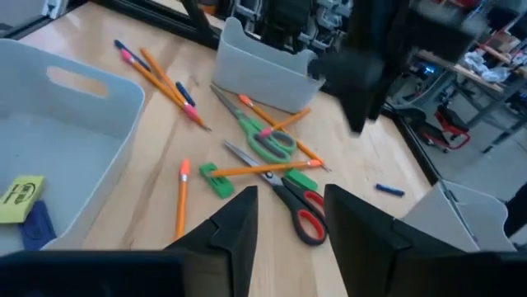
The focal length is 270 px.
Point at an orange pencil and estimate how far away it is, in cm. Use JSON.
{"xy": [266, 132], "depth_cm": 40.7}
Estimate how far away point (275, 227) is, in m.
0.309
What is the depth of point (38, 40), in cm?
36.8
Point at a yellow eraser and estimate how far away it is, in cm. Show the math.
Location: (19, 198)
Edge pixels: (7, 191), (32, 206)
Apparent size = √((32 − 7)² + (206 − 191)²) = 29 px
Actual size ≈ 2.5 cm
Distance = focal length × actual size ÷ apparent size = 270 × 2.5 ÷ 29 = 23.3 cm
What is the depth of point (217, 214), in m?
0.076
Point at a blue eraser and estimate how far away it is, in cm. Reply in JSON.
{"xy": [37, 231], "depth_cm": 20.5}
